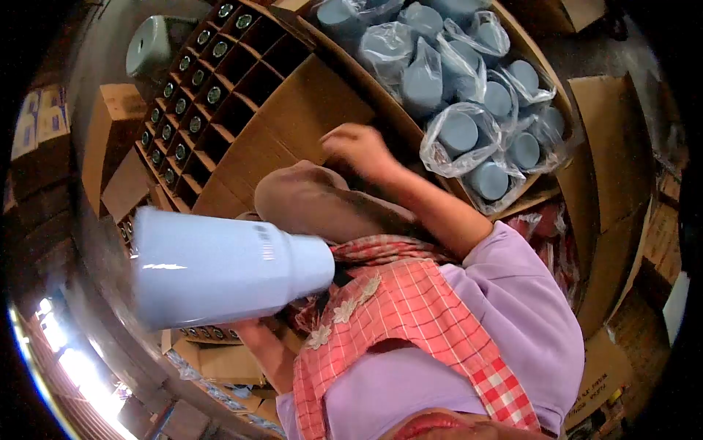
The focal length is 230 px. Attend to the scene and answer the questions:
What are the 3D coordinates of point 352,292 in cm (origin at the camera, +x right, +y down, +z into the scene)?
(0.7, 9.8, 30.4)

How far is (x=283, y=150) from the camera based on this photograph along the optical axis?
53.7 centimetres

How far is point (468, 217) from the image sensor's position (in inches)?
11.67

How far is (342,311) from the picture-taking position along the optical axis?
28.0 centimetres

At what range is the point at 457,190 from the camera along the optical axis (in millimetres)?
498

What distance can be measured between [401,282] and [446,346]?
96 mm

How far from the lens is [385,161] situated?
1.017 feet

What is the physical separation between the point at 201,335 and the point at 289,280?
0.977 m

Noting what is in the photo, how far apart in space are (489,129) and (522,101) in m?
0.125

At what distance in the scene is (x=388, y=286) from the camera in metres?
0.250

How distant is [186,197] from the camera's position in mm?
618

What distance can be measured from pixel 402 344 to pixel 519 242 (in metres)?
0.213

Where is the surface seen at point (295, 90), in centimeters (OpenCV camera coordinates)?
(-12.8, -31.8, 47.3)

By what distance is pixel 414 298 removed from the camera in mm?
224

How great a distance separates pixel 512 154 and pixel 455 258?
1.048ft

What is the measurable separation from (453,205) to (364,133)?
0.539 feet

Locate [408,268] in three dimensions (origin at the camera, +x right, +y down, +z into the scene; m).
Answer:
(0.073, 0.056, 0.264)

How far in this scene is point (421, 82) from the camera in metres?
0.393
